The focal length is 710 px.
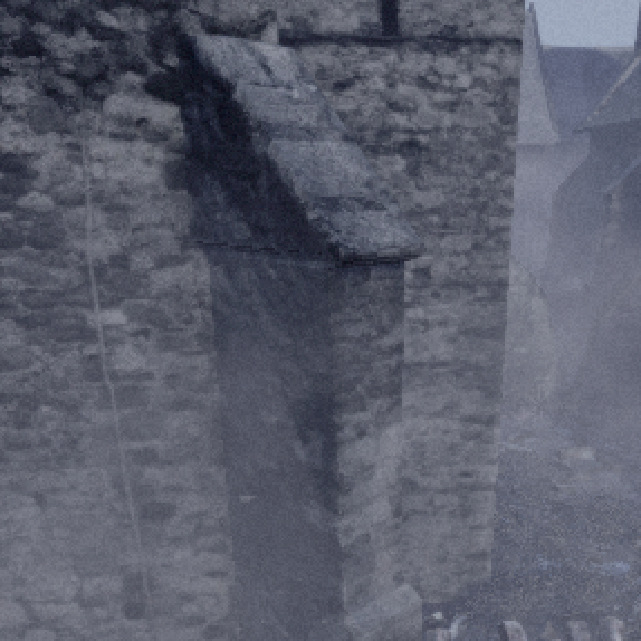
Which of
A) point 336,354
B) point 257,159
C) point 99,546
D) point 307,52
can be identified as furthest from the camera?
point 307,52

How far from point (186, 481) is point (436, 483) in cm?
380

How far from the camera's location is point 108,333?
18.4 ft

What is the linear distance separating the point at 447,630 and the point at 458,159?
16.9ft

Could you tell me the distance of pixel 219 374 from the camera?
5670mm

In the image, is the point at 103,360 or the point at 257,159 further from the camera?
the point at 103,360

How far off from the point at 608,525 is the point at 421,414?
167 inches

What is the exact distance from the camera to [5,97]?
5.34m

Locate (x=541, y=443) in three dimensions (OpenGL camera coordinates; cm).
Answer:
(477, -265, -1478)

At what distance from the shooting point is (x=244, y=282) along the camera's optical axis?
16.9ft

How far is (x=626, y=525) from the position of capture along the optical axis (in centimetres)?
1044

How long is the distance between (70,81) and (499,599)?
22.7ft

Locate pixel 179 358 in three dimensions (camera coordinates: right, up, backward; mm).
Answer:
(-1060, -335, -5671)

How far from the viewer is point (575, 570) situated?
892 centimetres

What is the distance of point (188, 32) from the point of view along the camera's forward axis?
5346 millimetres

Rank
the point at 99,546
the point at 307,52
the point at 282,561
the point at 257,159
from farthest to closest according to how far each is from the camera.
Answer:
the point at 307,52 > the point at 99,546 > the point at 282,561 > the point at 257,159

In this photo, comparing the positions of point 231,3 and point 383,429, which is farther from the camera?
point 231,3

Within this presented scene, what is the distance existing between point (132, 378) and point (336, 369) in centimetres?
198

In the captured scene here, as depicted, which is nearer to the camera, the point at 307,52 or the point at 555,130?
the point at 307,52

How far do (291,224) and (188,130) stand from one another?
128 cm

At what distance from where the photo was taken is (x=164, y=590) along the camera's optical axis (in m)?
5.97

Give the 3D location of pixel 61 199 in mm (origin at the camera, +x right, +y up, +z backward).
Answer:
(-1775, 772, -5454)

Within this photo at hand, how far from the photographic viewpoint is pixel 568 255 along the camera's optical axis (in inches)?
1091
